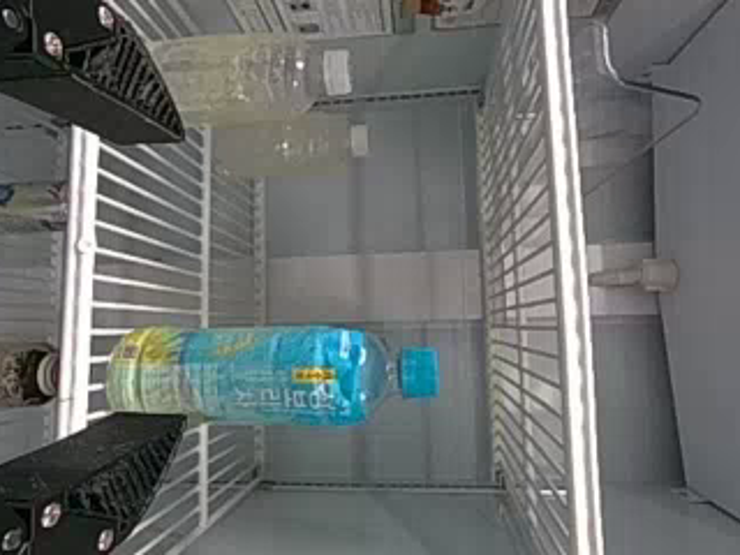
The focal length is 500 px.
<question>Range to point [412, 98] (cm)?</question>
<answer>61.4 centimetres</answer>
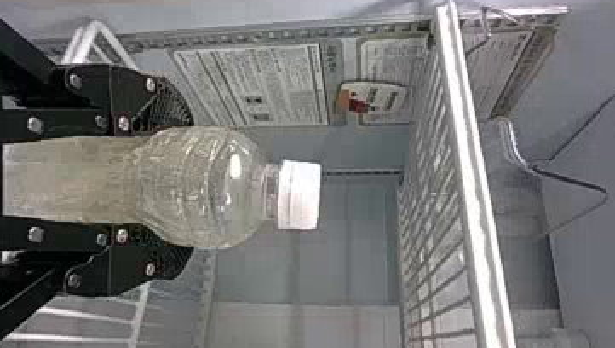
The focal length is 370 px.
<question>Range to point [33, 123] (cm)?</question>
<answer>11.1 centimetres</answer>
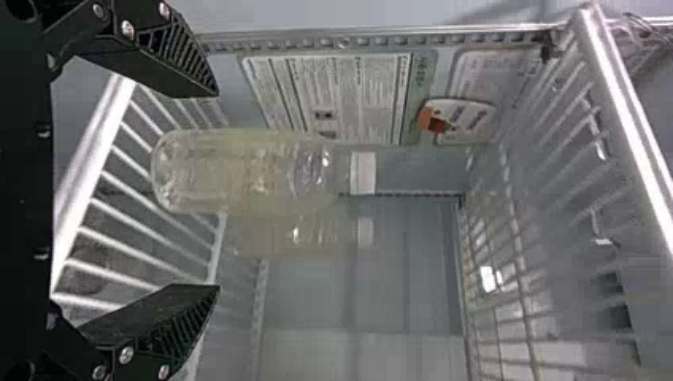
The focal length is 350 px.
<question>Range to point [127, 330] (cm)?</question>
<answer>11.4 centimetres</answer>
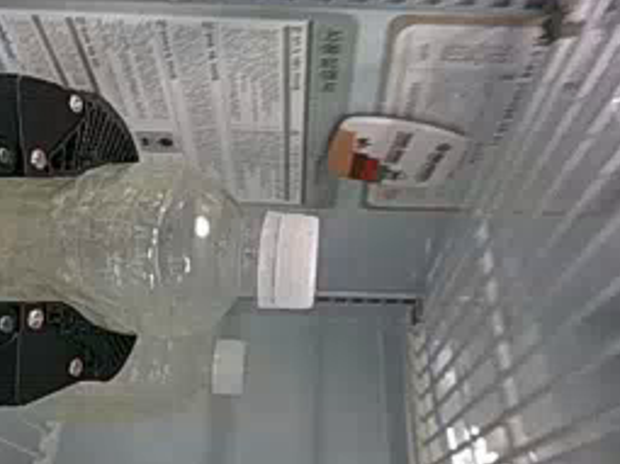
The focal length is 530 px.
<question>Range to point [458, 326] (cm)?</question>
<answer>32.0 centimetres</answer>
